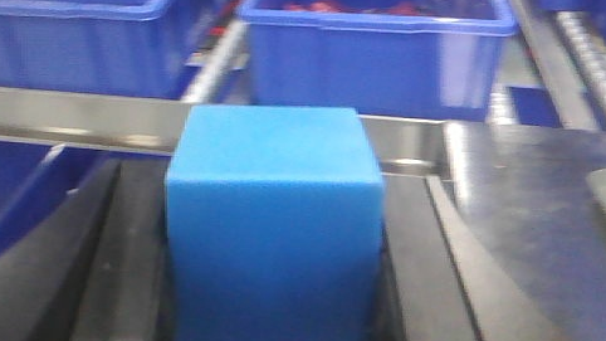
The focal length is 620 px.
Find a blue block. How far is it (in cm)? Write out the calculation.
Pixel: (278, 220)
Opposite edges: (168, 232), (381, 236)
Apparent size = √((381 − 168)² + (236 − 232)²) = 213 px
True size ≈ 3.3 cm
Depth = focal length × true size / apparent size = 620 × 3.3 / 213 = 9.6 cm
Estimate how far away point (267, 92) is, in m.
0.881
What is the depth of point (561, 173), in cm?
68.5
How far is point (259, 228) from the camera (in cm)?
9.6
